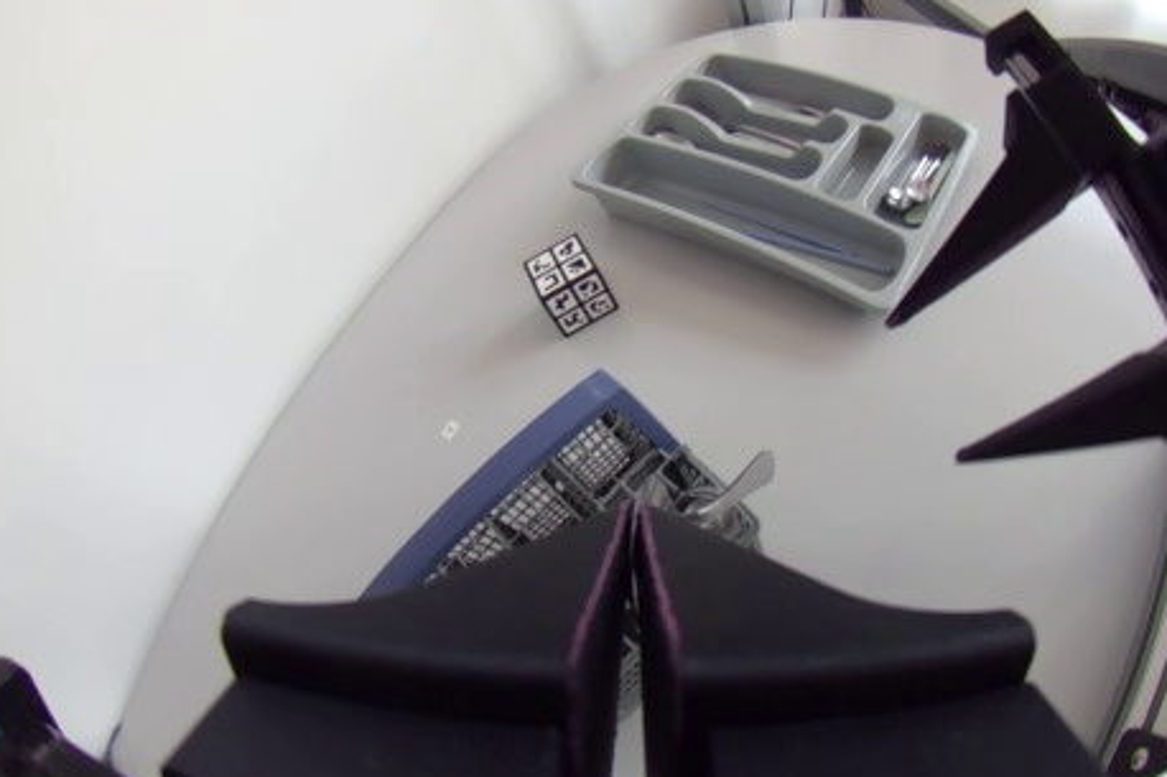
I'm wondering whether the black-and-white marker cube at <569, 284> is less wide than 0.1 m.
yep

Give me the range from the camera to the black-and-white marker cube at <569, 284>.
51.1 cm.

